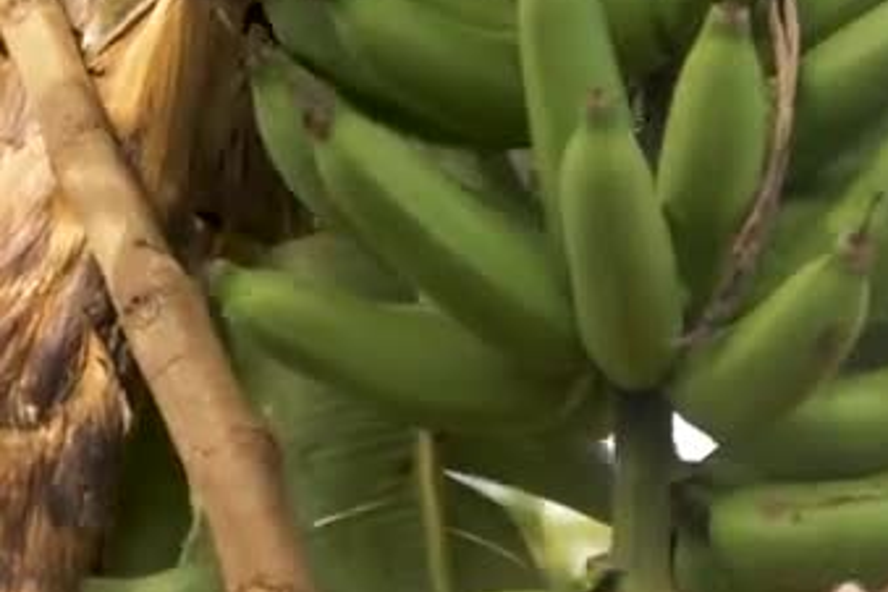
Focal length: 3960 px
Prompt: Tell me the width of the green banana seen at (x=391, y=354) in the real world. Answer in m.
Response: 0.047 m

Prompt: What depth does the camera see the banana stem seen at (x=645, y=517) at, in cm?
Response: 171.2 cm

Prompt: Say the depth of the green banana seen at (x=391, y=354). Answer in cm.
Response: 174.5 cm

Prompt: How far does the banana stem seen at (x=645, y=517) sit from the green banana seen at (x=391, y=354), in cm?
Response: 13.7 cm

